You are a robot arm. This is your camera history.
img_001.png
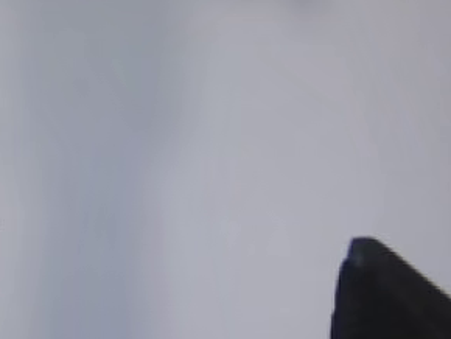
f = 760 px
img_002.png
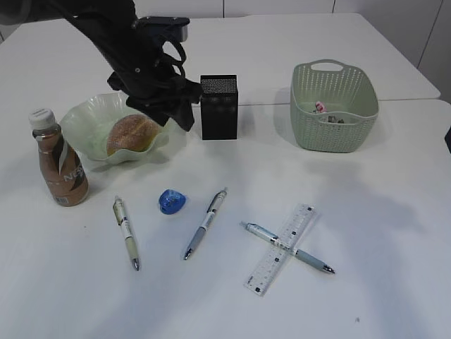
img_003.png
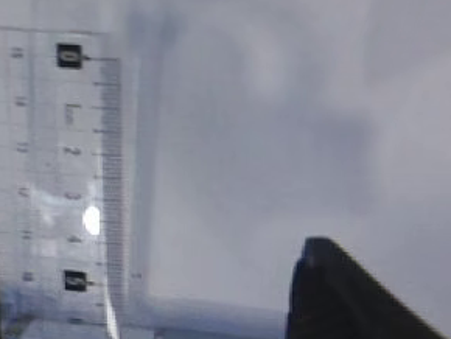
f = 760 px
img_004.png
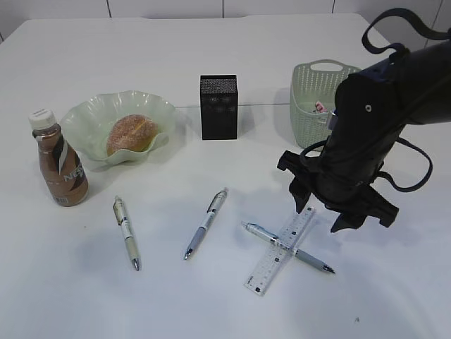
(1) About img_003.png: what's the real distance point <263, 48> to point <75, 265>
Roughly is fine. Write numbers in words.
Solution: Six centimetres.
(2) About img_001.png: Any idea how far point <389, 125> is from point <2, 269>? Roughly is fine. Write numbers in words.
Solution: Eighteen centimetres.
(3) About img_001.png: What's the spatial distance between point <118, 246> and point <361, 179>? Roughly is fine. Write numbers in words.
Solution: Eleven centimetres.
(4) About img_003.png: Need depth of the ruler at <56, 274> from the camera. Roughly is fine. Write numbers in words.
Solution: Sixteen centimetres.
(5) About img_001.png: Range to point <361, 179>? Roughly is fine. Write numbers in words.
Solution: Thirty-three centimetres.
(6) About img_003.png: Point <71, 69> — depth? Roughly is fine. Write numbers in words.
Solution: Fourteen centimetres.
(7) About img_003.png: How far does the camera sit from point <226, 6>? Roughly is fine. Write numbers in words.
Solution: Sixteen centimetres.
